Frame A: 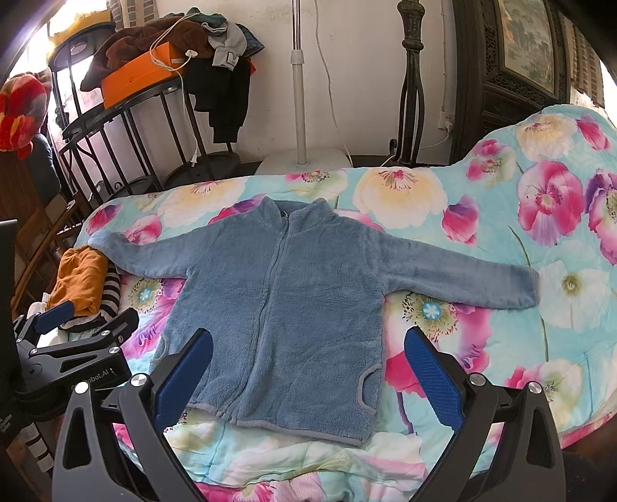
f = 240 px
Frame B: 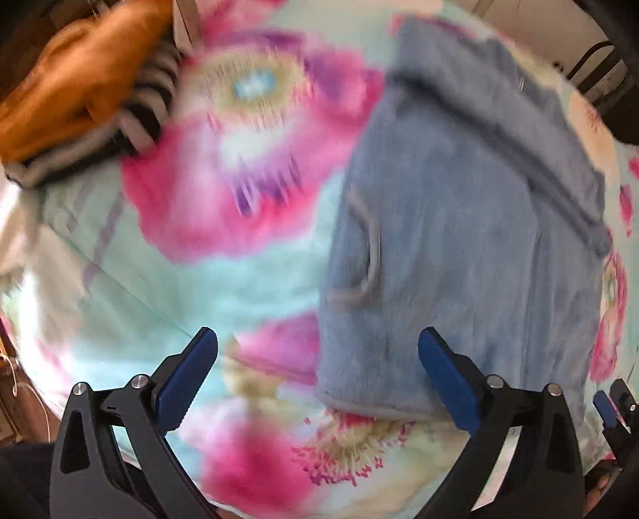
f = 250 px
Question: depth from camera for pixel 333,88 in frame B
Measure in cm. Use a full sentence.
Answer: Pixel 333,88 in frame B sits 15.9 cm from the camera.

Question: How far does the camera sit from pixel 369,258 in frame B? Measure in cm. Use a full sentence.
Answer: Looking through the camera, pixel 369,258 in frame B is about 12.7 cm away.

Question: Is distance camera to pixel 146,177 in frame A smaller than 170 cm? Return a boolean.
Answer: True

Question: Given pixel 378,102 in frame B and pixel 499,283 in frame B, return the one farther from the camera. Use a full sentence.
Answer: Comparing pixel 499,283 in frame B and pixel 378,102 in frame B, the more distant object is pixel 378,102 in frame B.

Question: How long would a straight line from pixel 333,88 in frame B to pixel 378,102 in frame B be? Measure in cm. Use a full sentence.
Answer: A string stretched from pixel 333,88 in frame B to pixel 378,102 in frame B would measure 3.7 cm.

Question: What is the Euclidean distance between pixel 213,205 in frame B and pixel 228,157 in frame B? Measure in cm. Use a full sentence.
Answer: Measured in 3D, the distance from pixel 213,205 in frame B to pixel 228,157 in frame B is 3.5 cm.

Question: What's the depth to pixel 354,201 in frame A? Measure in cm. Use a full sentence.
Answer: Pixel 354,201 in frame A sits 52.4 cm from the camera.

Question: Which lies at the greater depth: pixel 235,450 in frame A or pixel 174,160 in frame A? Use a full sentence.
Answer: Given pixel 235,450 in frame A and pixel 174,160 in frame A, the farther one from the lens is pixel 174,160 in frame A.

